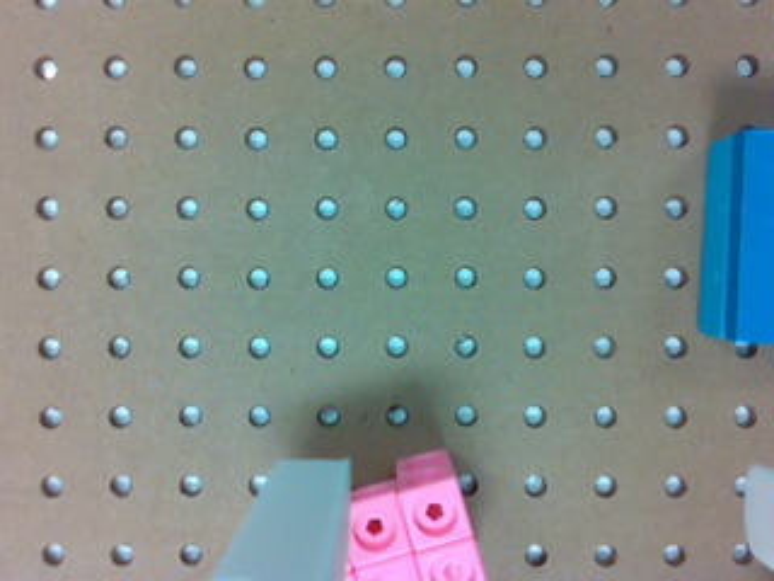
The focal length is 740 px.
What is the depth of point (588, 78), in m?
0.269
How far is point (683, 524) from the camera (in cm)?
27.3
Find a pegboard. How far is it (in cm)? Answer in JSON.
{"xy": [255, 194], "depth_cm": 27.0}
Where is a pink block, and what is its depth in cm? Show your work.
Location: (431, 502)
Opposite edges: (401, 509), (459, 492)
Span in pixels = sqrt((459 - 401)**2 + (509 - 492)**2) = 60 px
Physical span ~ 1.9 cm
Distance = focal length * physical span / span in pixels = 740 * 1.9 / 60 = 23.4 cm
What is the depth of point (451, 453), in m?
0.272
